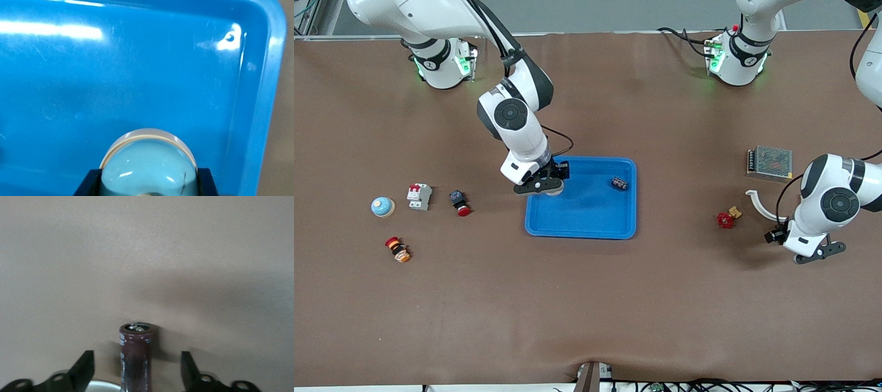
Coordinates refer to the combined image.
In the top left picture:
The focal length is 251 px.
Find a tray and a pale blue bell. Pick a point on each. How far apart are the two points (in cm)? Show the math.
Tray: pixel (267, 93), depth ≈ 19.2 cm
Pale blue bell: pixel (151, 159), depth ≈ 13.4 cm
Difference across the image ≈ 9.2 cm
Depth difference = 19.2 − 13.4 = 5.8 cm
Total distance = √(difference across the image² + depth difference²) = √(9.2² + 5.8²) = 10.9 cm
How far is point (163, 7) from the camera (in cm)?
22.0
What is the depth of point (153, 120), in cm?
23.2
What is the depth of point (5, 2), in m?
0.238
